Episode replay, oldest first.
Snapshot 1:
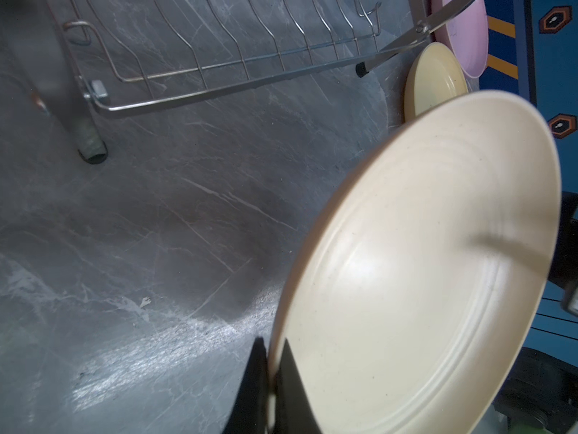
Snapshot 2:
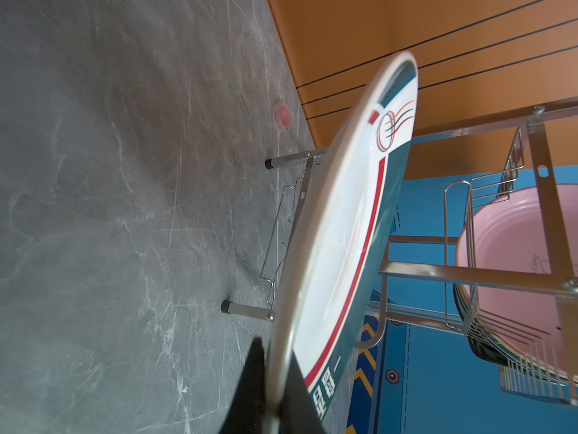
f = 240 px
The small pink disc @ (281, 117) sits 45.1 cm from the camera.
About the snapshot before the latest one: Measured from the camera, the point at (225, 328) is 21.1 cm away.
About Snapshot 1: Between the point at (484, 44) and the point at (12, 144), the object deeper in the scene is the point at (484, 44).
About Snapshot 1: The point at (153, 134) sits 17.6 cm from the camera.
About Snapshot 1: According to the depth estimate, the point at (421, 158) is 10.9 cm from the camera.
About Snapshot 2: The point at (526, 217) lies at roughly 32.8 cm from the camera.
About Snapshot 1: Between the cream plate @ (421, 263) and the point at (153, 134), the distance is 19.7 cm.
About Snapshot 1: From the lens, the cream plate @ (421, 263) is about 14.0 cm away.
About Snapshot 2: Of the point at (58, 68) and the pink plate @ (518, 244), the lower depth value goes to the point at (58, 68).
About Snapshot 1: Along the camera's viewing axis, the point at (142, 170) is 17.2 cm out.
